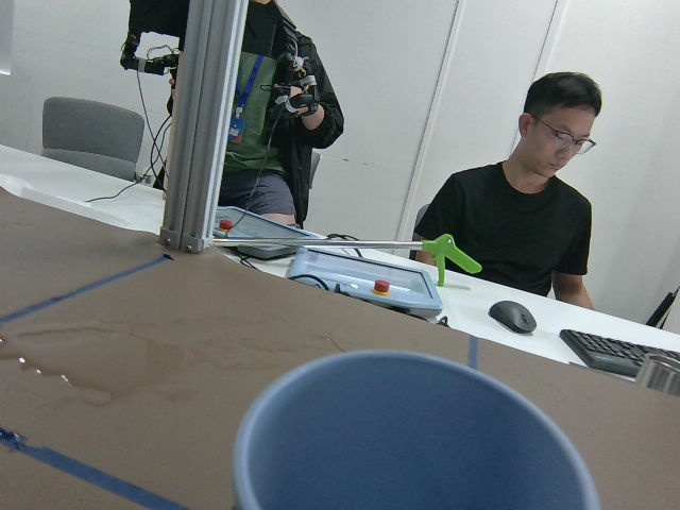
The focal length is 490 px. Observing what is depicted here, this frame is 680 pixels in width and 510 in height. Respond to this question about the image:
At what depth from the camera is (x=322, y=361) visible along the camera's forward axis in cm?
17.4

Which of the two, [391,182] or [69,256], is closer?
[69,256]

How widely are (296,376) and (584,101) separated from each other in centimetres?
139.2

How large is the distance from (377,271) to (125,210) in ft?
2.01

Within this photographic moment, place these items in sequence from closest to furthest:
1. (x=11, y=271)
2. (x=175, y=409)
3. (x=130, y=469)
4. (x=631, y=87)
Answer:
(x=130, y=469) → (x=175, y=409) → (x=11, y=271) → (x=631, y=87)

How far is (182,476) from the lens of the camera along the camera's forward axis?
291 millimetres

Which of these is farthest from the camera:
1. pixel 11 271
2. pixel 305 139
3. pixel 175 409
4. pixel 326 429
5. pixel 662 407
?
pixel 305 139

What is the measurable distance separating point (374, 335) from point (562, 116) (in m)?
1.06

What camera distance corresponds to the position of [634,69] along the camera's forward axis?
2.19 metres

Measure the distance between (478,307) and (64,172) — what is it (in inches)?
46.90

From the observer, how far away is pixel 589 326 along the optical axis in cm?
110.0

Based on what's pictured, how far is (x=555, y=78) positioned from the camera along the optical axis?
1345 mm

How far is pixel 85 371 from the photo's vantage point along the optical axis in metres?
0.37

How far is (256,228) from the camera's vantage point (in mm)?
1134

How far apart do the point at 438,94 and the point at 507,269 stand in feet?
4.06

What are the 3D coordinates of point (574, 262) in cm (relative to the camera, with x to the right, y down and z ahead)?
(69.5, 2.9, 146.6)

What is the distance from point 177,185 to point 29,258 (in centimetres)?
19.1

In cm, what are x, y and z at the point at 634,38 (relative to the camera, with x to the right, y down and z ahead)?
(130.1, -95.2, 216.8)

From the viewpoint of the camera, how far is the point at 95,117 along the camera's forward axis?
2335mm

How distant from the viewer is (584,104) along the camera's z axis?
1307 mm

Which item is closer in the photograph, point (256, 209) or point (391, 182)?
point (256, 209)

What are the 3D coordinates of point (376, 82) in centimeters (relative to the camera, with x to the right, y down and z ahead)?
(17.4, -84.4, 242.4)

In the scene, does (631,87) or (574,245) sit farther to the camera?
(631,87)
